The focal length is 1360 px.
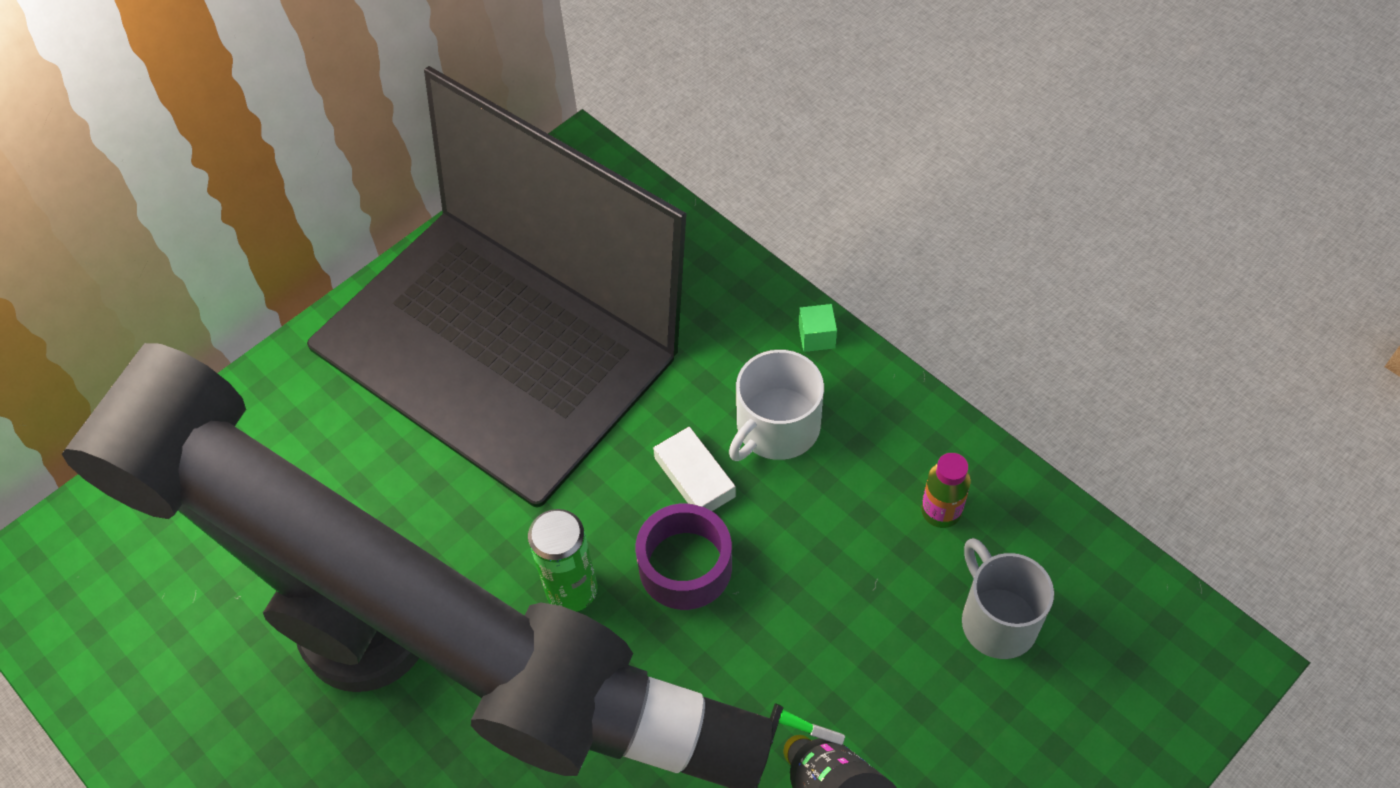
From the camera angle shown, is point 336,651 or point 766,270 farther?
point 766,270

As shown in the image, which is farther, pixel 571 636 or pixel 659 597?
pixel 659 597

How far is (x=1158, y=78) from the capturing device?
9.360ft

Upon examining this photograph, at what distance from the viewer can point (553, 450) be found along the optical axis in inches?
57.67

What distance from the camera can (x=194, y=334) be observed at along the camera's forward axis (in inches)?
59.97

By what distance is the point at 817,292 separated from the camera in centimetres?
157.8

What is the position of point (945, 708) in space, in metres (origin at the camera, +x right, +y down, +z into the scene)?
(0.237, 0.303, 1.312)

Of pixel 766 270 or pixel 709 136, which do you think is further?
pixel 709 136

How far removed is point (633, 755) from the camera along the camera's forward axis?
3.668 feet

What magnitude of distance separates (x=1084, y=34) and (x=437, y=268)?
1.857 meters

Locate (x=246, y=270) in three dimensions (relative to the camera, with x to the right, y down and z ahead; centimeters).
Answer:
(-50.7, -13.8, 152.1)

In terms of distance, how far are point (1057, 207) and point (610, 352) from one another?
1.442 metres

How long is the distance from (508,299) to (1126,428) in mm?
1301

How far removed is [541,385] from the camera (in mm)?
1509

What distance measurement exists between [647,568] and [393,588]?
1.069 feet

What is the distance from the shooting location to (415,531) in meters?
1.433

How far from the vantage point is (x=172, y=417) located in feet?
3.527
